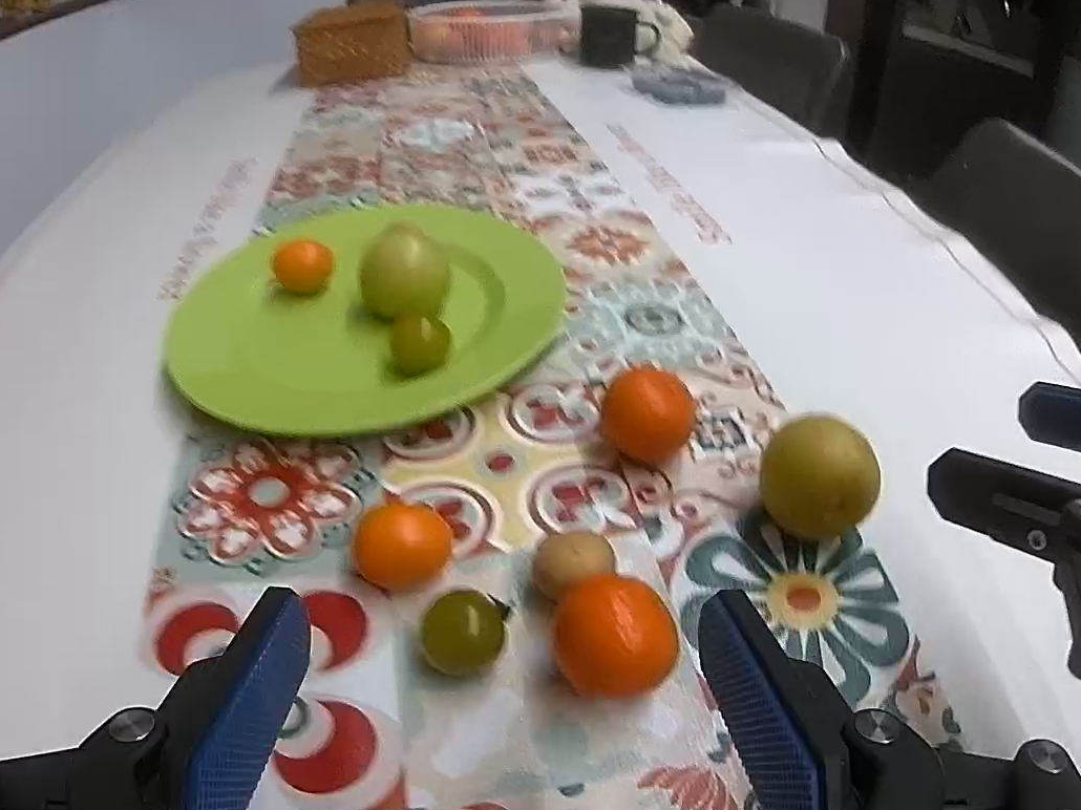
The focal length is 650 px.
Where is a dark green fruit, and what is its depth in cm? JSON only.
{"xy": [464, 633], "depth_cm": 19.0}
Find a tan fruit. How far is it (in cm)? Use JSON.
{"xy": [575, 565], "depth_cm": 20.5}
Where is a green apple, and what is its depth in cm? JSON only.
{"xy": [404, 273], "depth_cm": 31.5}
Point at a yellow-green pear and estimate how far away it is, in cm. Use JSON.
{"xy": [818, 475], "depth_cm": 20.9}
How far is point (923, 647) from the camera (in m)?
0.20
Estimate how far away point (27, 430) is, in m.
0.29
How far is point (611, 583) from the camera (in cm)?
18.6
